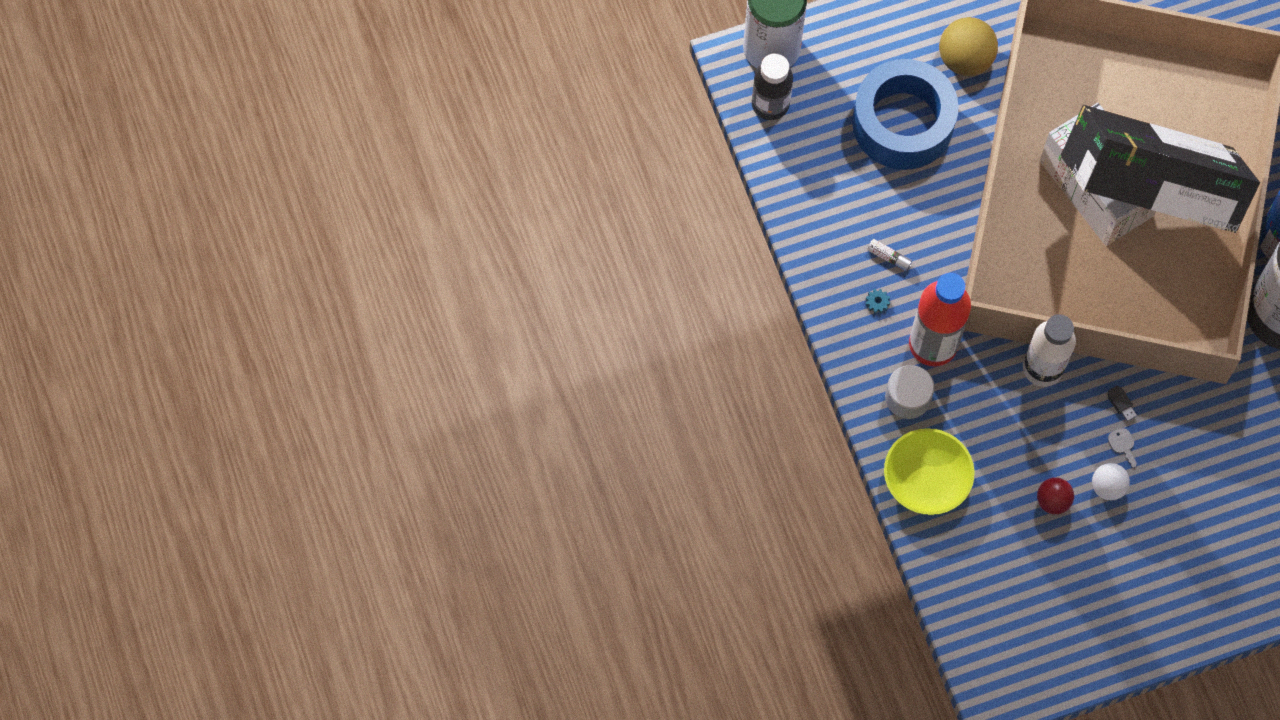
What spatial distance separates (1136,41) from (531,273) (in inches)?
41.13

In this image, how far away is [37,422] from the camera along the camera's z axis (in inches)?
152.66

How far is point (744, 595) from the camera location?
149.68 inches

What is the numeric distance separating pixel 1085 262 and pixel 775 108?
0.387m

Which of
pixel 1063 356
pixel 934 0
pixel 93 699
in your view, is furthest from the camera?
pixel 93 699

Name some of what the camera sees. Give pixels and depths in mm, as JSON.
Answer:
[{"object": "cylinder", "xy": [909, 391], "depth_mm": 3061}, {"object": "plug", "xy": [1121, 402], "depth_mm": 3086}]

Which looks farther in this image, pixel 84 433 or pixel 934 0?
pixel 84 433

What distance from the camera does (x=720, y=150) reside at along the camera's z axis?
403.0cm

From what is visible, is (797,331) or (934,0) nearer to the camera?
(934,0)

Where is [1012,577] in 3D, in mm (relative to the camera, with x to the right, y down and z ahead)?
(399, 233, 3026)

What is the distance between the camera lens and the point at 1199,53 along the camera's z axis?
10.638 ft

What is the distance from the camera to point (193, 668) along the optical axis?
375.9cm

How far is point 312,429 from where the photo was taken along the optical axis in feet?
12.723

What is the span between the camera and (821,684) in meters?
3.760

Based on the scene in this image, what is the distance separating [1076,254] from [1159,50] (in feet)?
0.905

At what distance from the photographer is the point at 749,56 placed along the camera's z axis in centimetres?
321.9

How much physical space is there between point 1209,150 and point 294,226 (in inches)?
56.64

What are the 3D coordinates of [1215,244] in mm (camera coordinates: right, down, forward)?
(643, -129, 3160)
